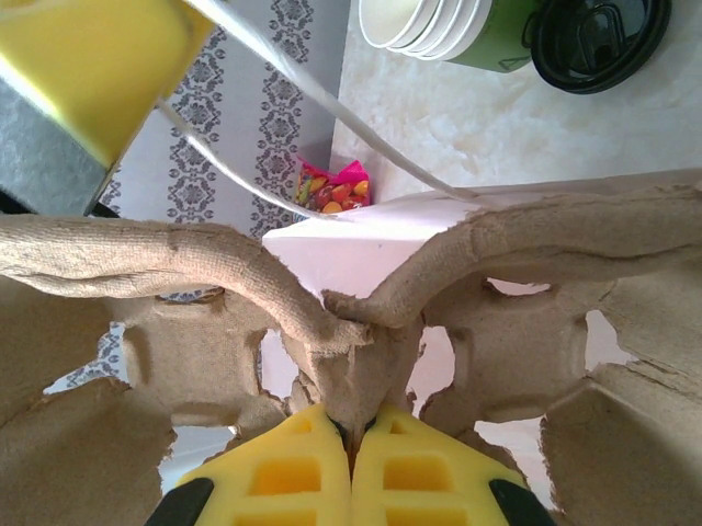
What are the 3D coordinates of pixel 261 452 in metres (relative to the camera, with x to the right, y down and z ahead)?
(-0.015, 0.030, 0.071)

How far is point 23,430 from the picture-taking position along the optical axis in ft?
0.345

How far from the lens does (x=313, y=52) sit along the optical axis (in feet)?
2.297

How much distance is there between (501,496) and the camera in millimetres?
58

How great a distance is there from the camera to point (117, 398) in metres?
0.120

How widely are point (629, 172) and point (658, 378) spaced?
0.908 ft

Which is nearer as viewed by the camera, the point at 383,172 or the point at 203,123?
the point at 383,172

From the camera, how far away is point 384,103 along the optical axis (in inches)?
22.89

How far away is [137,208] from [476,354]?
63.4 cm

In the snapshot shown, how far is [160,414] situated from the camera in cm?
12.3

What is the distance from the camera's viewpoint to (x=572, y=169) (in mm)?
362

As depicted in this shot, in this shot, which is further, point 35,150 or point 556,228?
point 35,150

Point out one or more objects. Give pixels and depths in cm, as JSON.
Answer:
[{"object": "brown pulp cup carrier", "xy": [166, 264], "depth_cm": 7.5}, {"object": "loose black lid", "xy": [598, 39], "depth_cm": 32.1}]

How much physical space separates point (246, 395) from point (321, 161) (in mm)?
686

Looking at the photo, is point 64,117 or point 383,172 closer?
point 64,117

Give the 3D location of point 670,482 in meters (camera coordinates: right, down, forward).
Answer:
(0.072, 0.049, 0.096)

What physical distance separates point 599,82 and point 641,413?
290 mm

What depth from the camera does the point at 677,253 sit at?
3.20 inches
